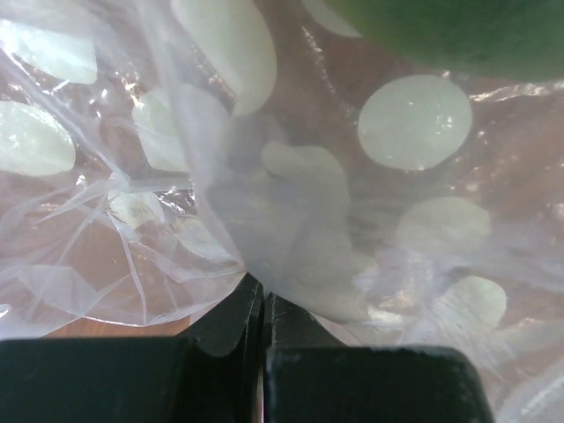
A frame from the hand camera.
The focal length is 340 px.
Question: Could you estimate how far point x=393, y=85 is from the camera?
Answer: Around 9.2 cm.

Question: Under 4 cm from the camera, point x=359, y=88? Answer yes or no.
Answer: no

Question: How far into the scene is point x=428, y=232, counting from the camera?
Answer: Point x=428, y=232 sits about 11.6 cm away.

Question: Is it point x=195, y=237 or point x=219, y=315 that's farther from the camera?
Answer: point x=195, y=237

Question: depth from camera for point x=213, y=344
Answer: 6.8 cm from the camera.

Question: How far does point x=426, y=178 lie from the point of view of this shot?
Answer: Roughly 10.7 cm.

